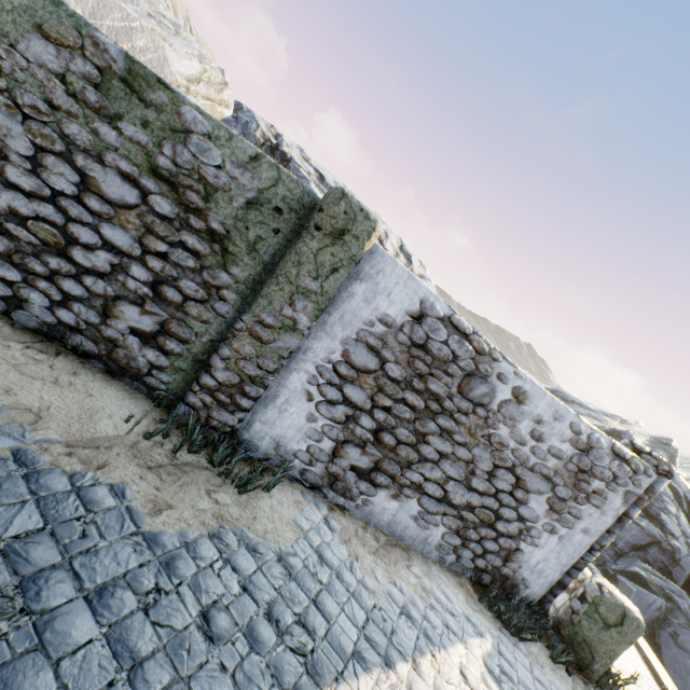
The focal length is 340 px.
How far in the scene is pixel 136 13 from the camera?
589 centimetres

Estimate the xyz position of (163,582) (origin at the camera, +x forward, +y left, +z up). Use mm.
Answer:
(2406, 1267, -1658)

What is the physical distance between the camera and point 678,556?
10781 mm

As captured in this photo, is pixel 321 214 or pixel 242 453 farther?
pixel 242 453

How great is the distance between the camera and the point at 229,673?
2.20 metres

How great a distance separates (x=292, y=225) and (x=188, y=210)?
1095mm

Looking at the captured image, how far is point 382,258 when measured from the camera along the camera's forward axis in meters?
3.97

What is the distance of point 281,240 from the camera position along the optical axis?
380 cm

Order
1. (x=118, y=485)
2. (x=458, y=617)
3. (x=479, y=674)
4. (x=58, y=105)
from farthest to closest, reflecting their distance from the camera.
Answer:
(x=458, y=617)
(x=479, y=674)
(x=58, y=105)
(x=118, y=485)

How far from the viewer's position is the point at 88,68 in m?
3.27

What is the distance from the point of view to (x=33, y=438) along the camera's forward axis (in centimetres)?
271

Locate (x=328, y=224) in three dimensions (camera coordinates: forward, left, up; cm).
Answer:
(368, 18, 128)

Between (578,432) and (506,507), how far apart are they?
147 cm

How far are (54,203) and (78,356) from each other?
1.61 meters

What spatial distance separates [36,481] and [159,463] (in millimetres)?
967

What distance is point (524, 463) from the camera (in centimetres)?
487

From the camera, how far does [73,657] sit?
1810mm

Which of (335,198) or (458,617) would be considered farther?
(458,617)

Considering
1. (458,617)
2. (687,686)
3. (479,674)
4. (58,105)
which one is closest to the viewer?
(58,105)

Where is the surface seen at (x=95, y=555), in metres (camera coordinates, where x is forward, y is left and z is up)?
(2.28, 1.65, -1.39)

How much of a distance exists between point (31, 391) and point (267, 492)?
2.46 m

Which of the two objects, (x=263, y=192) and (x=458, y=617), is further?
(x=458, y=617)

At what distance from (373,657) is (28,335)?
4.61 metres
